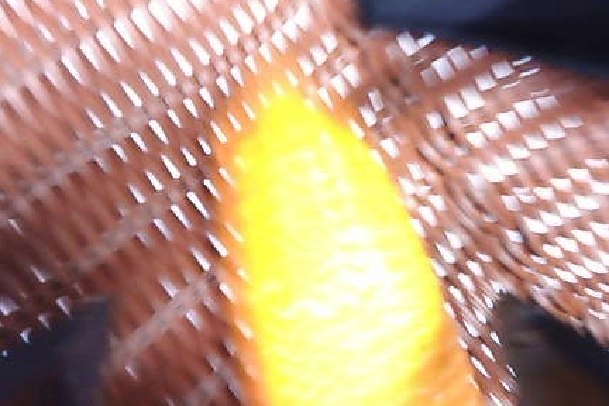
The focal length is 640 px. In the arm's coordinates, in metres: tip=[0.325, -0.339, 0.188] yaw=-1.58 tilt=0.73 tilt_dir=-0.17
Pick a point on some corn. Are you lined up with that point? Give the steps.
Corn: pixel (351, 327)
Where the gripper would land if lowered straight down: (305, 314)
Offset right in the image ~ 0.003 m
Offset up in the image ~ -0.008 m
Image right, in the arm's axes = (cos(yaw), sin(yaw)) = (cos(-1.58), sin(-1.58)) = (-0.009, -1.000)
Image up, in the arm's axes = (-sin(yaw), cos(yaw)) = (1.000, -0.009)
Move = offset right * image right + offset up * image up = 0.003 * (-0.009, -1.000) + (-0.008) * (1.000, -0.009) = (-0.008, -0.003) m
New position = tip + move = (0.325, -0.339) + (-0.008, -0.003) = (0.317, -0.342) m
Distance to move = sqrt((-0.008)**2 + (-0.003)**2) = 0.009 m
Lined up (within 0.02 m)? 0.009 < 0.02, so yes
